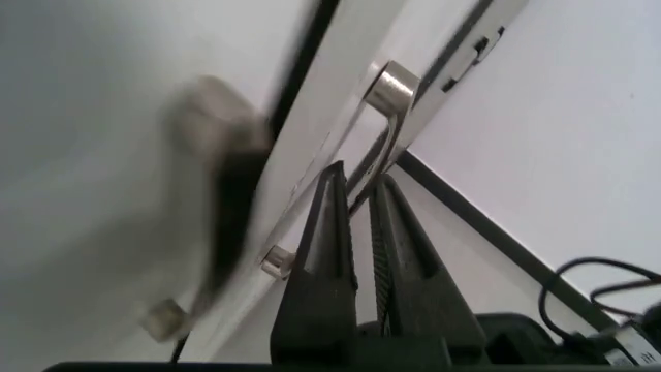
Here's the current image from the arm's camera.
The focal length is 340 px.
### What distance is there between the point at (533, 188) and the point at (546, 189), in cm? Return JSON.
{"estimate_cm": 2.6}

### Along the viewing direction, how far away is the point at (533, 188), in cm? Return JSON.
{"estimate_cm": 74.8}

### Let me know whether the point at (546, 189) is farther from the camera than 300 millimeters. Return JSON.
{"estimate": true}

